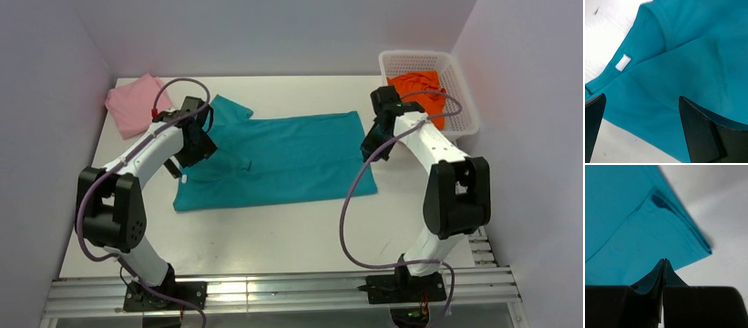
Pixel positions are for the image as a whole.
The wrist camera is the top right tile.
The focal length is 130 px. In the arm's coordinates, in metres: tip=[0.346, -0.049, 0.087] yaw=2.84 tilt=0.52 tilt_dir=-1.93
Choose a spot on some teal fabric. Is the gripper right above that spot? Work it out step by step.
Teal fabric: at (691, 61)
Spot straight below the gripper: (642, 77)
Error right in the picture ≈ 0.077 m
Error up in the picture ≈ 0.028 m
Picture right, in the arm's axes = (cos(yaw), sin(yaw)) = (cos(2.84), sin(2.84)) = (-0.955, 0.297)
Picture up, in the arm's axes = (-sin(yaw), cos(yaw)) = (-0.297, -0.955)
Move = error right × picture right + error up × picture up = 0.077 × (-0.955, 0.297) + 0.028 × (-0.297, -0.955) = (-0.082, -0.004) m
Target = tip + move = (0.346, -0.049) + (-0.082, -0.004) = (0.264, -0.053) m
Length of the move = √((-0.082)² + (-0.004)²) = 0.082 m
Lined up (within 0.02 m)? 0.082 ≥ 0.02, so no
